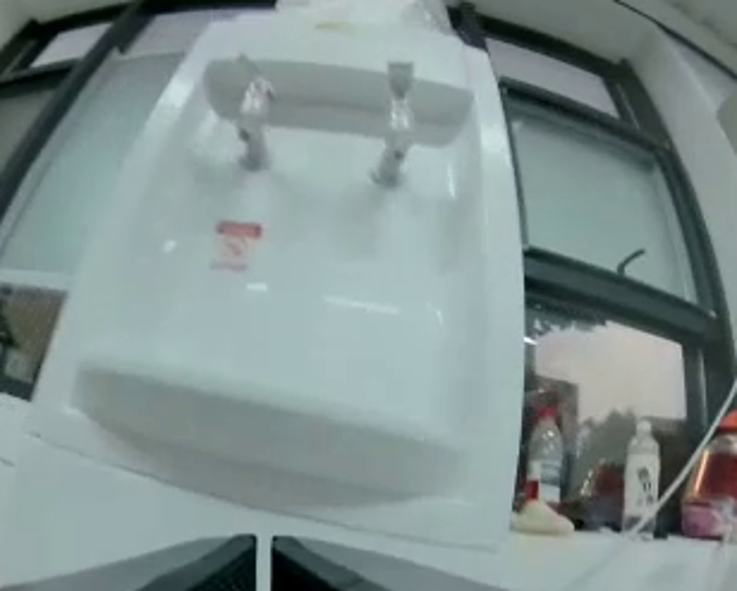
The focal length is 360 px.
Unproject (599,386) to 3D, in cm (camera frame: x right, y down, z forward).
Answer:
(69.5, 23.8, 102.4)

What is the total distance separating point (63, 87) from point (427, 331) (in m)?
1.890

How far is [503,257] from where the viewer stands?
10.19 inches

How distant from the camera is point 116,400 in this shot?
6.16 inches

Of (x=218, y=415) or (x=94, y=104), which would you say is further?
(x=94, y=104)

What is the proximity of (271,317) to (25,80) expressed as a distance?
2.230 m

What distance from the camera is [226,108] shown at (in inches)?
12.47

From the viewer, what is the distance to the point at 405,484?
6.82 inches

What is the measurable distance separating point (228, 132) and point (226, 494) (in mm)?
301

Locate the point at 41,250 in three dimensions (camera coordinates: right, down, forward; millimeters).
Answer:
(-1089, -213, 933)

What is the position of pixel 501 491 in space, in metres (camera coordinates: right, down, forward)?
(0.080, 0.106, 0.188)

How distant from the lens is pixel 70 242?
96.0 cm

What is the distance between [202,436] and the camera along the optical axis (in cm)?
15.9

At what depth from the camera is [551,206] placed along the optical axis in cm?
124.1

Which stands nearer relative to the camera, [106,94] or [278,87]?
[278,87]

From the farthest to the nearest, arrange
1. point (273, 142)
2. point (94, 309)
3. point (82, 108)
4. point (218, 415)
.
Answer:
point (82, 108)
point (273, 142)
point (94, 309)
point (218, 415)

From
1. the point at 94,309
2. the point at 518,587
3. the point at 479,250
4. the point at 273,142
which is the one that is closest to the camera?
the point at 94,309

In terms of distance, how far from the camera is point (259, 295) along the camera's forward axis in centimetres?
24.5

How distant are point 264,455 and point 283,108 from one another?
305 mm

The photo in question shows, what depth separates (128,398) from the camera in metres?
0.155

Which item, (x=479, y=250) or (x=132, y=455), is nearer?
(x=132, y=455)

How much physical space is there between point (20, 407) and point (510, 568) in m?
0.944

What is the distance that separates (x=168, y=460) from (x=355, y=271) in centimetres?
17.7
